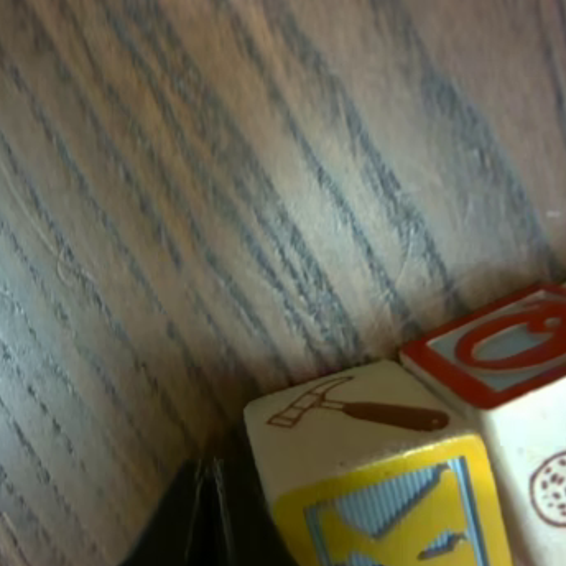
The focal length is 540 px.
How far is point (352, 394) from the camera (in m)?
0.089
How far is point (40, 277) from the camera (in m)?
0.094
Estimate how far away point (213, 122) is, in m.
0.090
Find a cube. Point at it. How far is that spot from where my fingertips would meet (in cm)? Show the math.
Where the fingertips would meet: at (204, 488), depth ≈ 9.5 cm
Cube: at (369, 456), depth ≈ 7.2 cm
Ahead = object depth − fingertip depth = 7.2 − 9.5 = -2.3 cm
Right of the fingertips ≈ 2.2 cm
Down from the fingertips ≈ -1.3 cm
Distance = √(ahead² + right² + down²) = √((-2.3)² + 2.2² + (-1.3)²) = 3.4 cm
